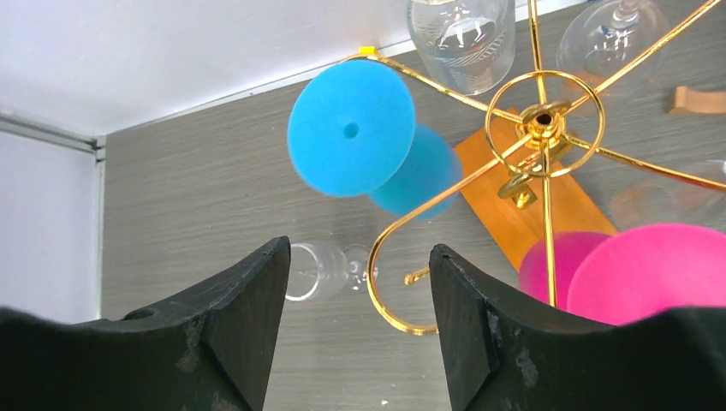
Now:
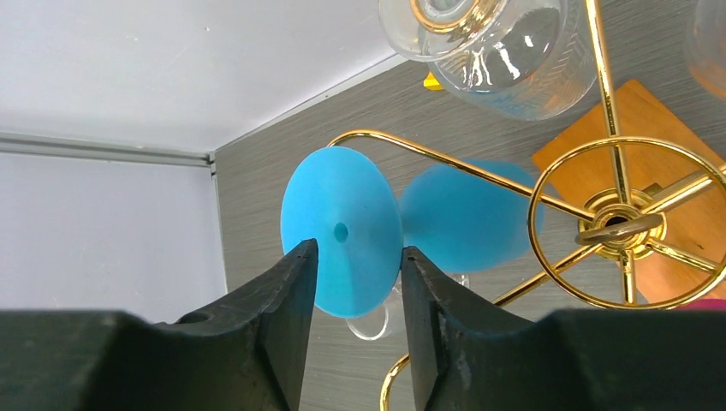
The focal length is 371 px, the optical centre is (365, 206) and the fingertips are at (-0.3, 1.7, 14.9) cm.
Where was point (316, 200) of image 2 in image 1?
[330, 105]
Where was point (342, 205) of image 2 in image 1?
[357, 108]
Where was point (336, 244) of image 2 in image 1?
[343, 140]
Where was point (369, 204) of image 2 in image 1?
[384, 104]
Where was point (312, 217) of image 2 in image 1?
[324, 119]
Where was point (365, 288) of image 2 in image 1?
[371, 168]
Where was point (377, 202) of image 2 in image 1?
[389, 102]
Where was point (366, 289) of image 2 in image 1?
[372, 168]
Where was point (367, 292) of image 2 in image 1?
[372, 171]
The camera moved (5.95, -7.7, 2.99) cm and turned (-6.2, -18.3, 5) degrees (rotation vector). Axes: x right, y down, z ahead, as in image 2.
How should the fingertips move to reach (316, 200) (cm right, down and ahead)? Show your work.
In image 1: (330, 105)
Lens distortion: small
Corrected for the turn = (330, 105) rotated by (6.2, 18.3, -5) degrees = (440, 56)
Shift in y = 56 − 200 = -144 px
Pixels from centre = 56 − 206 = -150 px
Depth = (focal length × move down − pixels from centre × move ahead) / shift = (371 × (-7.7) − (-150) × 2.99) / (-144) = (-2856.7 − (-448.5)) / (-144) = -2408.2 / (-144) = 16.7 cm
Right of the camera = (x − centre x) × depth / focal length = (316 − 365) × 16.7 / 371 = -2.2 cm
Down from the camera = (y − centre y) × depth / focal length = (200 − 206) × 16.7 / 371 = -0.3 cm
Offset = (right, down, depth) − fingertips = (-2.2, -0.3, 16.7) − (-0.3, 1.7, 14.9) = (-1.9, -2.0, 1.8) cm
Between the fingers? no
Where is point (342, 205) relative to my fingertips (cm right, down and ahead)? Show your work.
In image 1: (357, 108)
Lens distortion: small
Corrected for the turn = (357, 108) rotated by (6.2, 18.3, -5) degrees = (469, 54)
Shift in y = 54 − 205 = -151 px
Pixels from centre = 54 − 206 = -152 px
Depth = (focal length × move down − pixels from centre × move ahead) / shift = (371 × (-7.7) − (-152) × 2.99) / (-151) = (-2856.7 − (-454.48)) / (-151) = -2402.22 / (-151) = 15.9 cm
Right of the camera = (x − centre x) × depth / focal length = (342 − 365) × 15.9 / 371 = -1.0 cm
Down from the camera = (y − centre y) × depth / focal length = (205 − 206) × 15.9 / 371 = 0.0 cm
Offset = (right, down, depth) − fingertips = (-1.0, 0.0, 15.9) − (-0.3, 1.7, 14.9) = (-0.7, -1.7, 1.0) cm
Between the fingers? no
